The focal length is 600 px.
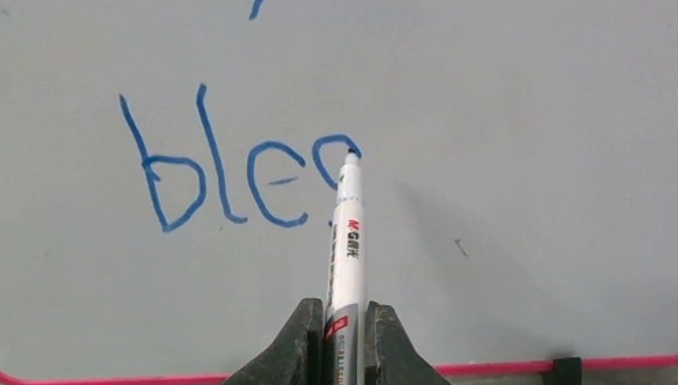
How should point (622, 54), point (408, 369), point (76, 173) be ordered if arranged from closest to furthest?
point (408, 369), point (622, 54), point (76, 173)

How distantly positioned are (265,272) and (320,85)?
8.7 cm

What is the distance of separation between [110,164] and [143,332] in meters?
0.08

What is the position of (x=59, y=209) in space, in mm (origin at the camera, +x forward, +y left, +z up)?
(258, 117, -8)

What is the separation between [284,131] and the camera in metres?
0.24

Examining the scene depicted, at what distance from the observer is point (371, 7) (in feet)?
0.73

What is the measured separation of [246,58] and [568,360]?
0.20 metres

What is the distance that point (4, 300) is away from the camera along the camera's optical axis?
0.28 metres

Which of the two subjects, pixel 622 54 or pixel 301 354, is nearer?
pixel 301 354

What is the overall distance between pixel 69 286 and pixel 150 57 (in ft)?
0.37

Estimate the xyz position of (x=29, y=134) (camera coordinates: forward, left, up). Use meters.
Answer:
(0.247, 0.123, 0.023)

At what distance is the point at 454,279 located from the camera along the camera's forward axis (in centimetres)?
26.7

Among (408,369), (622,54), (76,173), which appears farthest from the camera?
(76,173)

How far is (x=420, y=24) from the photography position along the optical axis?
0.22m

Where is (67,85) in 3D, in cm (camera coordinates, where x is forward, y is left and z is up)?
(23.8, 10.3, 4.0)

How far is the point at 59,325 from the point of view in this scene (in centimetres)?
27.9

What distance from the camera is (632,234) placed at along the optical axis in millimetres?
255

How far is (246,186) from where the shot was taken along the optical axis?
0.25 meters

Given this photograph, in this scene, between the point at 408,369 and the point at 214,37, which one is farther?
the point at 214,37

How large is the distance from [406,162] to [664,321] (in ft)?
0.49

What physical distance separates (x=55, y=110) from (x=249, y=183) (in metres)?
0.08

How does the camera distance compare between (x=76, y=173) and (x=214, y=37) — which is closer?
(x=214, y=37)

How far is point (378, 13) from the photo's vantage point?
0.22 m
